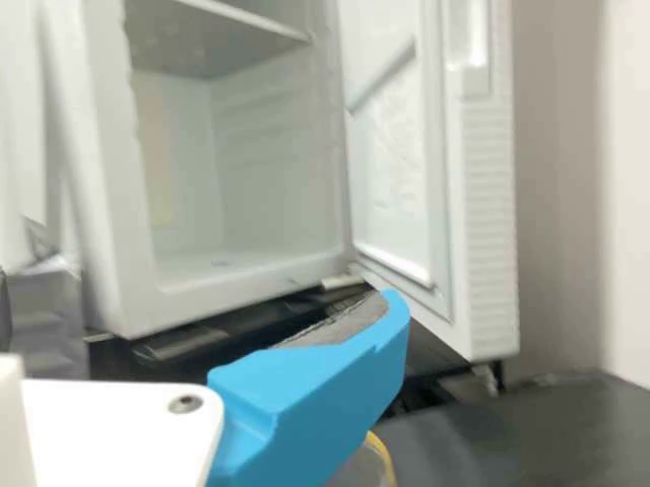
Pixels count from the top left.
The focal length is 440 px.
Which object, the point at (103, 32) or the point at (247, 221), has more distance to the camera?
point at (247, 221)
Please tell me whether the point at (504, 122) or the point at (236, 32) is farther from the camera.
point at (236, 32)
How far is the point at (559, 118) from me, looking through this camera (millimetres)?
369
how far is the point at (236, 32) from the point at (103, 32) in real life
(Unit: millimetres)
243
